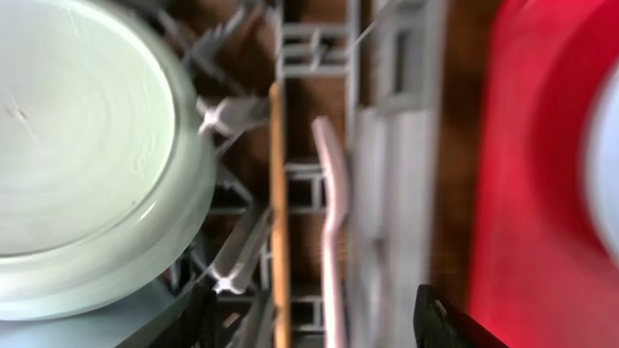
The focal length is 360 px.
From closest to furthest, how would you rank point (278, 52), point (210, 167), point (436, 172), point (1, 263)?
point (1, 263), point (210, 167), point (278, 52), point (436, 172)

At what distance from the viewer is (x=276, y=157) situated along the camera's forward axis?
176mm

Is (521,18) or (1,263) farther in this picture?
(521,18)

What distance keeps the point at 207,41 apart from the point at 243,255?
9.6 cm

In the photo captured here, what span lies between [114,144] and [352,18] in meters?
0.126

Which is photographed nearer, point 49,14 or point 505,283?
point 49,14

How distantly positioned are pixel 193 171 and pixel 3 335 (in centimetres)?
8.6

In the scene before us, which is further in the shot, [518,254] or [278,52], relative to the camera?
[518,254]

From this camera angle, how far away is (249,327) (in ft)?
0.544

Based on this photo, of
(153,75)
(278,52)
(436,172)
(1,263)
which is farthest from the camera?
(436,172)

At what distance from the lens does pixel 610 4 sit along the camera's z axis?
6.95 inches

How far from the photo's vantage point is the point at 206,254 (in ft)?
0.614

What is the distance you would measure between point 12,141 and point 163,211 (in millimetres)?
43

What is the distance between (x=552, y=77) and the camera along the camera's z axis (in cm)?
18.5

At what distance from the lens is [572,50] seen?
18.2 cm

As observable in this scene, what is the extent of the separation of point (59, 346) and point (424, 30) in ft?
0.507

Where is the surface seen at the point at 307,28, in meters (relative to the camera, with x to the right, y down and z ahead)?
(-0.001, -0.070, 0.173)

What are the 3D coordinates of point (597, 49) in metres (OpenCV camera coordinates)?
(0.149, -0.065, 0.181)

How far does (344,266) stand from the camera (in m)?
0.202

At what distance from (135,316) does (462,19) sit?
20.4 cm

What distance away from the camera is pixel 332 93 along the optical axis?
0.188 metres

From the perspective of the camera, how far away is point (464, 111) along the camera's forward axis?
0.191 meters

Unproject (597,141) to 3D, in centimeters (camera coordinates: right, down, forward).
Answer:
(15.5, -1.8, 18.8)
